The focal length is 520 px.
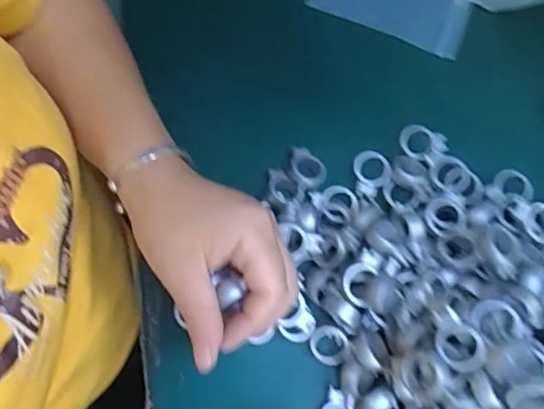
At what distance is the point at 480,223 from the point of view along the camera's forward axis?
351mm

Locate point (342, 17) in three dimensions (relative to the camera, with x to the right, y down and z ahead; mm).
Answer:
(57, -152, 426)

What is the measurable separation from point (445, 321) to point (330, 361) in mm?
87

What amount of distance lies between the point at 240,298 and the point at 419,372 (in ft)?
0.398

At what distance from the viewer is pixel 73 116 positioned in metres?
0.298

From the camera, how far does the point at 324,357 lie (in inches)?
13.69

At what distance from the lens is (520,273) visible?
0.328 metres

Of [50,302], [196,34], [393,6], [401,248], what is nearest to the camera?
[50,302]

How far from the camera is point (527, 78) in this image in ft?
1.346

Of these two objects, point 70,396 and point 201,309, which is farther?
point 70,396

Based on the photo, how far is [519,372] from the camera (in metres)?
0.288

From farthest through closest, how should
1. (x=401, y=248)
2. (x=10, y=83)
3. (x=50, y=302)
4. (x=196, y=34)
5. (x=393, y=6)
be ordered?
1. (x=196, y=34)
2. (x=393, y=6)
3. (x=401, y=248)
4. (x=50, y=302)
5. (x=10, y=83)

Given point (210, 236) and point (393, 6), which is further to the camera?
point (393, 6)

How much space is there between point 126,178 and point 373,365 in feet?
0.630

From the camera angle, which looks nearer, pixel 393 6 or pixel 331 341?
pixel 331 341

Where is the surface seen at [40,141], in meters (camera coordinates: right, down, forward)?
(-0.119, -0.032, 0.267)

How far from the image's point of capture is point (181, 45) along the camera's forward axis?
1.912ft

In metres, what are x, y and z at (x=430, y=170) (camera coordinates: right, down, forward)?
(0.115, -0.025, 0.379)

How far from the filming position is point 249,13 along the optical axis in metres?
0.509

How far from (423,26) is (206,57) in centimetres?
24.8

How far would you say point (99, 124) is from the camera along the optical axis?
29.8cm

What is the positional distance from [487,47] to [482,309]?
0.721ft

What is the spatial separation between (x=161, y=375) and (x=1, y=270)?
14.0 centimetres
